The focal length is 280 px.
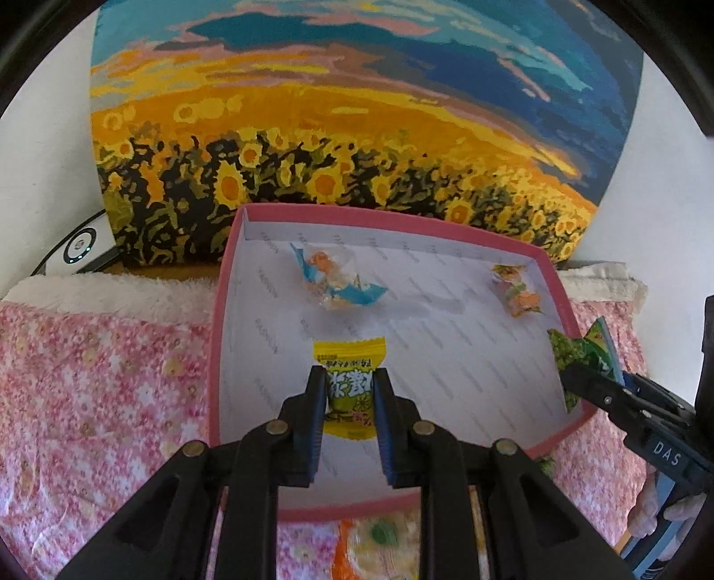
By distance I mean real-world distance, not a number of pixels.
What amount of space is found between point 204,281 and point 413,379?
0.483 feet

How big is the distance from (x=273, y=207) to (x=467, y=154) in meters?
0.142

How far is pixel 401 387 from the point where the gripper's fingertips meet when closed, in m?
0.044

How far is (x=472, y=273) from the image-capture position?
8.49 inches

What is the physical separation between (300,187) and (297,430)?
14.4cm

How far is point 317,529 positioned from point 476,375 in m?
0.142

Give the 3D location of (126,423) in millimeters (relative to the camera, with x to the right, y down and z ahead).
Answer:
(-123, 67, 106)

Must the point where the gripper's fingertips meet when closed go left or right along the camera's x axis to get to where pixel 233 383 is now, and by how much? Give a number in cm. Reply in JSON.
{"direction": "left", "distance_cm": 6.0}

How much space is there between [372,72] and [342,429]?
0.618 ft

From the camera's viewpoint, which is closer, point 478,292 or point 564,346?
point 564,346

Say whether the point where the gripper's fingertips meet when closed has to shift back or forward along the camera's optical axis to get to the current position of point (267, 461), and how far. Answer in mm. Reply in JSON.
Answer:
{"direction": "back", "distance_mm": 68}

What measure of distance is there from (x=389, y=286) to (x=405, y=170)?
0.082 m

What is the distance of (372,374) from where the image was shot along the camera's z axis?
4.39 inches

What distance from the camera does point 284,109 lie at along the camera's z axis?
124mm

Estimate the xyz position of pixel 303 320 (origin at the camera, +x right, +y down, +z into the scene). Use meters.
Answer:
(-0.025, 0.010, 0.160)

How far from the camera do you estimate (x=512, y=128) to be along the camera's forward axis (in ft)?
0.478

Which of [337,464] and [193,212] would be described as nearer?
[337,464]

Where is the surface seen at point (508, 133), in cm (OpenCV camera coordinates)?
(12.3, -12.8, 14.9)

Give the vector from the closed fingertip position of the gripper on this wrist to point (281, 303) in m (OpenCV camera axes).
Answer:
(-0.038, -0.035, 0.031)

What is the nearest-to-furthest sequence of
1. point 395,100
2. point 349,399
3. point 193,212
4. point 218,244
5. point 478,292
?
point 349,399
point 395,100
point 193,212
point 218,244
point 478,292

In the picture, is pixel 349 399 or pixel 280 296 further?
pixel 280 296

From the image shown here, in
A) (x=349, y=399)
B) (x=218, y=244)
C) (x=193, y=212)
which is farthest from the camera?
(x=218, y=244)

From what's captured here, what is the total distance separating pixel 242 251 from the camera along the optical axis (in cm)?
17.0

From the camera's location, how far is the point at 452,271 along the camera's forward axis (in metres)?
0.210

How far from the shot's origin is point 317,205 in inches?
6.57

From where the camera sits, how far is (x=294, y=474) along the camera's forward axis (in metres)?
0.065

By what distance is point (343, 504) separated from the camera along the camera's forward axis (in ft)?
0.384
